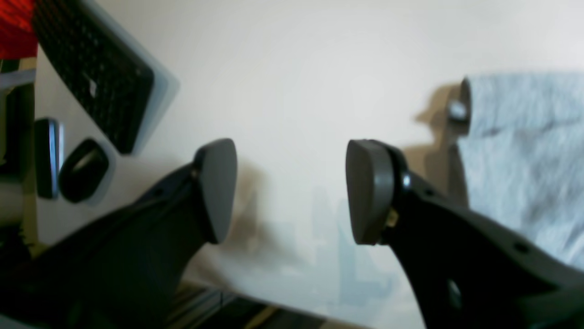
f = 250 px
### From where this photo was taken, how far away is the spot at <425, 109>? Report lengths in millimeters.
About 186 millimeters.

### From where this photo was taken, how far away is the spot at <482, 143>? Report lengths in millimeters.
About 146 millimeters.

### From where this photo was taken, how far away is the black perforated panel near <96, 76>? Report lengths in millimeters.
About 331 millimeters.

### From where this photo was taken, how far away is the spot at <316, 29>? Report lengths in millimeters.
About 221 millimeters.

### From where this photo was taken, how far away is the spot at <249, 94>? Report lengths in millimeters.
About 255 millimeters.

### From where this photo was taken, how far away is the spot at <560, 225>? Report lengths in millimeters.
About 154 millimeters.

